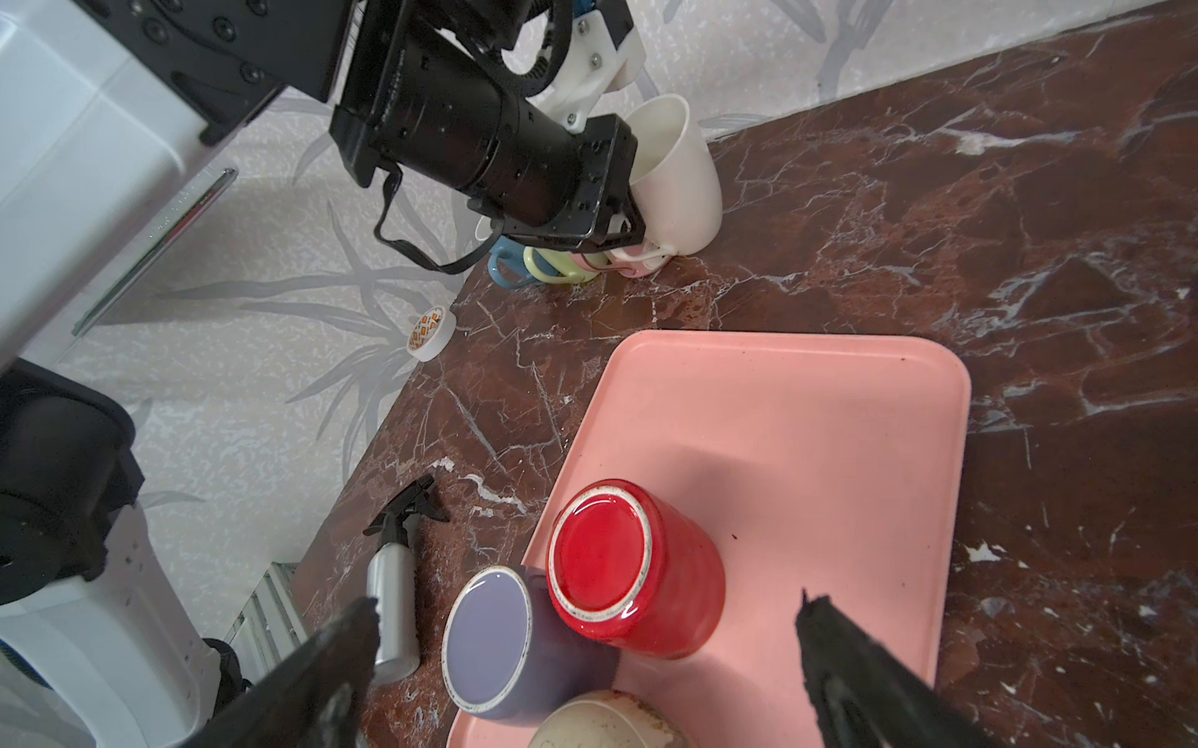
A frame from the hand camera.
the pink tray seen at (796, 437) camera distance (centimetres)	29
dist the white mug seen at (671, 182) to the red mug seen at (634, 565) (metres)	0.25
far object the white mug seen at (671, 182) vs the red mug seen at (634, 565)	white mug
